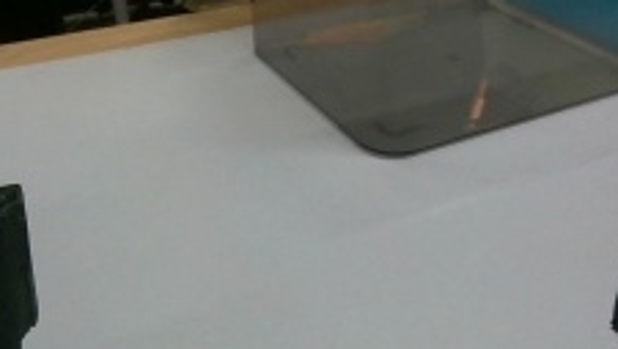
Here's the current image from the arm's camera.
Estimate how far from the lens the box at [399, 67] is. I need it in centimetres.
It's about 27.8 centimetres away.
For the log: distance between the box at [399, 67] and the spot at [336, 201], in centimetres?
That's roughly 6.8 centimetres.
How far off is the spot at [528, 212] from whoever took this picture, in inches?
Its depth is about 10.7 inches.
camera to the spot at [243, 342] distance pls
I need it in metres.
Roughly 0.209 metres from the viewpoint.
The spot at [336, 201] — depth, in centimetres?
Estimated at 27.6 centimetres.
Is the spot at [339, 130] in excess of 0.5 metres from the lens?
No.
